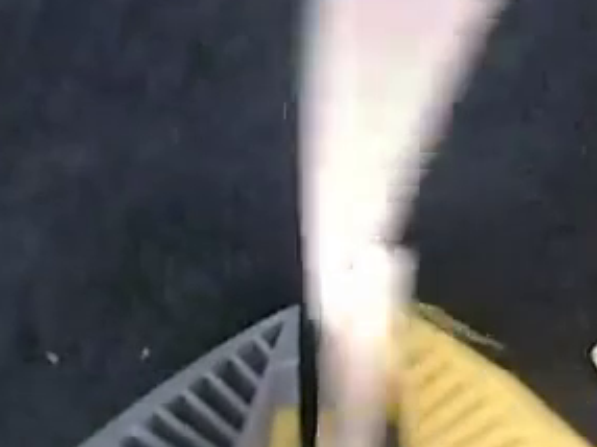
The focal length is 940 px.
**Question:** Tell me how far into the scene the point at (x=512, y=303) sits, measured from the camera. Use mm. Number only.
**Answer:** 117

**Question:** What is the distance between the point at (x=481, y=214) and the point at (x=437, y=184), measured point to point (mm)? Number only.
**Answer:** 7

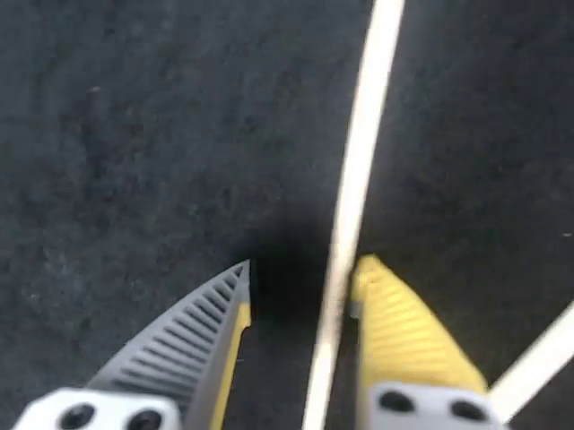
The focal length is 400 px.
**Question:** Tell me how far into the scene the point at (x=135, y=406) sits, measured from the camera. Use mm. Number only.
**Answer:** 73

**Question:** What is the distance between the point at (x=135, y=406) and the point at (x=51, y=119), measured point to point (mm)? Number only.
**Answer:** 90

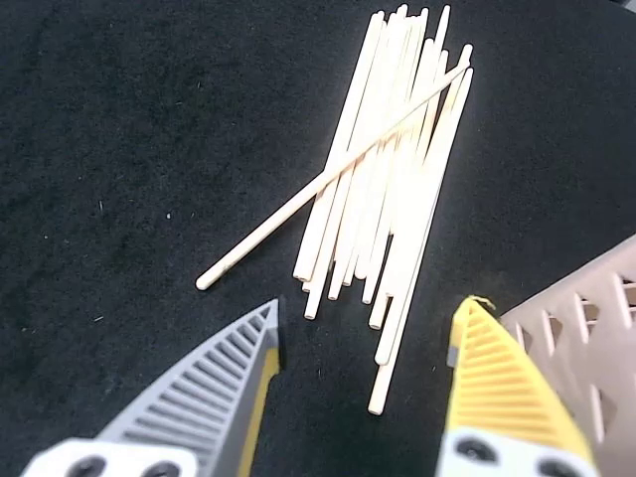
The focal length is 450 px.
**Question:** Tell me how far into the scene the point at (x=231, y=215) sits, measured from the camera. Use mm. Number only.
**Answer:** 214

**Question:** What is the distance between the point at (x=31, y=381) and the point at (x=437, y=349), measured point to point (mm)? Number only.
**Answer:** 163

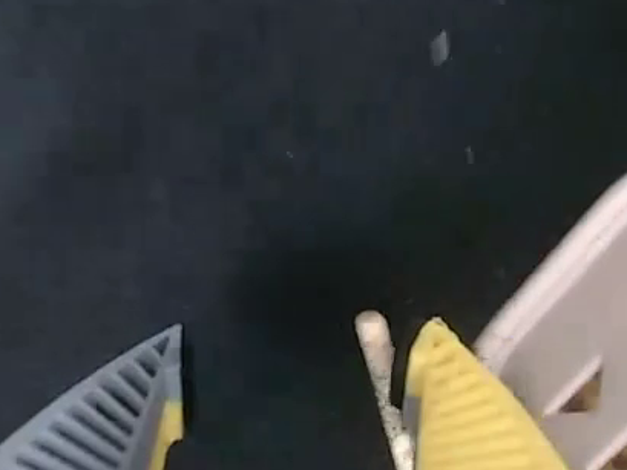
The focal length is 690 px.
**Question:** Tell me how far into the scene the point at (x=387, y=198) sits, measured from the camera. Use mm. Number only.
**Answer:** 145

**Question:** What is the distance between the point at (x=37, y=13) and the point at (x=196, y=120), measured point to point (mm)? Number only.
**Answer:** 35

